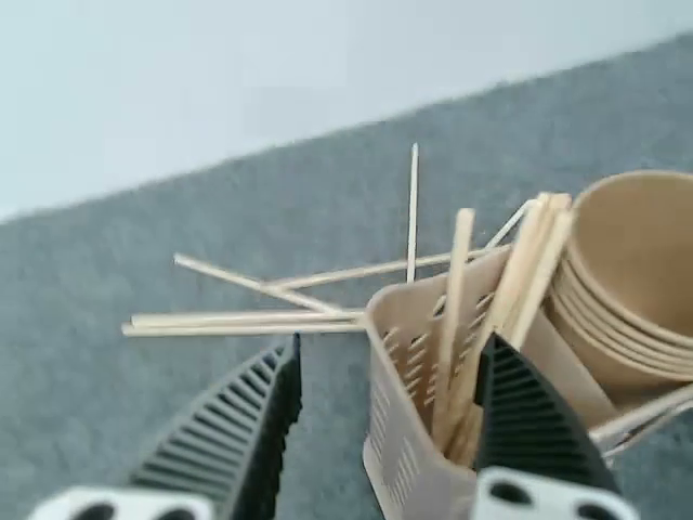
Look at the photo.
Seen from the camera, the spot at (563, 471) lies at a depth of 3.2 in.
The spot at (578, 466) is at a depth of 3.2 in.
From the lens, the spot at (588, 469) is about 3.2 in away.
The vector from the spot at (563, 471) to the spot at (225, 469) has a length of 2.2 in.
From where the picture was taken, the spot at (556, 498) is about 2.8 in away.
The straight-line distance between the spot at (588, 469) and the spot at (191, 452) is 2.6 in.
